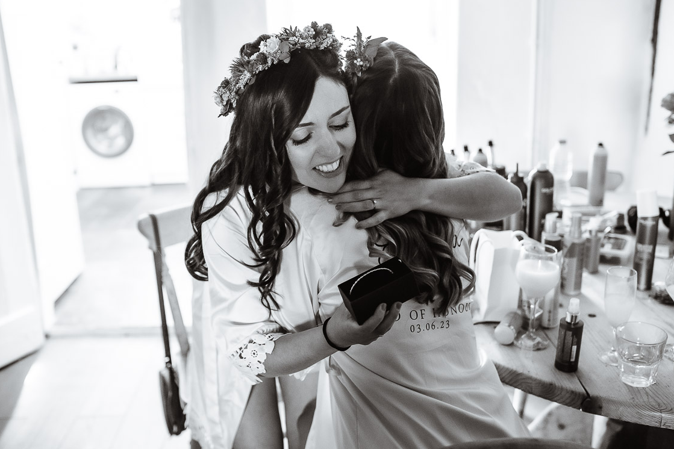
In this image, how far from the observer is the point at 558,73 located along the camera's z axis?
9.40ft

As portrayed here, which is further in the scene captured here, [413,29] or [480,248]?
[413,29]

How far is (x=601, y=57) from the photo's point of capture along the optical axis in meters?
2.83

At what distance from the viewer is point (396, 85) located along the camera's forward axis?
45.6 inches

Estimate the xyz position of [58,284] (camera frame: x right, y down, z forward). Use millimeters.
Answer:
(-1651, 355, 3391)

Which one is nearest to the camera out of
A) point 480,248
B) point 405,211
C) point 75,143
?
point 405,211

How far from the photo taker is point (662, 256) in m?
1.78

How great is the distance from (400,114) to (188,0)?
186 cm

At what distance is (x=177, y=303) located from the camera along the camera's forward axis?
6.25 ft

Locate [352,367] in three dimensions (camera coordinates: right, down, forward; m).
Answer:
(0.03, 0.30, 1.21)

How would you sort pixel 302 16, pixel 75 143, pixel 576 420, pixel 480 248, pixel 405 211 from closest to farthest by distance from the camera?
pixel 405 211 → pixel 480 248 → pixel 576 420 → pixel 302 16 → pixel 75 143

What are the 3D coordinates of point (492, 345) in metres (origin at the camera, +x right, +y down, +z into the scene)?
(0.36, 0.28, 1.31)

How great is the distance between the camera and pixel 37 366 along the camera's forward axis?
9.09 ft

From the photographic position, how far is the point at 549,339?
1.31 metres

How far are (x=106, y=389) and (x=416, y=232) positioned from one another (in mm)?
1969

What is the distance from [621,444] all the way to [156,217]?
1586 millimetres

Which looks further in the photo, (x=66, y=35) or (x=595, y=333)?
(x=66, y=35)

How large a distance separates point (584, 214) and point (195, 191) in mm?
1804

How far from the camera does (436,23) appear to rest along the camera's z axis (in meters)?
2.88

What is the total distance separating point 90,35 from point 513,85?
4.84 meters

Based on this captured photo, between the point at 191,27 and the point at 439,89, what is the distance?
71.5 inches

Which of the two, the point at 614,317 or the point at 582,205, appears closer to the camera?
the point at 614,317

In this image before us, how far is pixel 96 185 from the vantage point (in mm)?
6031
